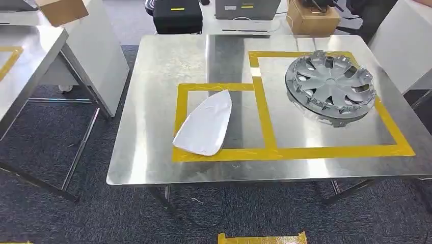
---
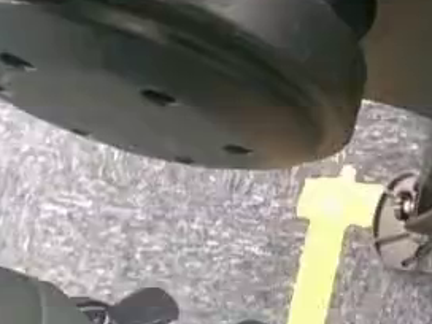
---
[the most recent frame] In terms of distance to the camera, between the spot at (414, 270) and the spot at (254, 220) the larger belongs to the spot at (254, 220).
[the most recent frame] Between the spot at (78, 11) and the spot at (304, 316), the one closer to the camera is the spot at (78, 11).
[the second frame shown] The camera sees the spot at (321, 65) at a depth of 11 cm.
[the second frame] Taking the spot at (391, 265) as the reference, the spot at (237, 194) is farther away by 11 cm.
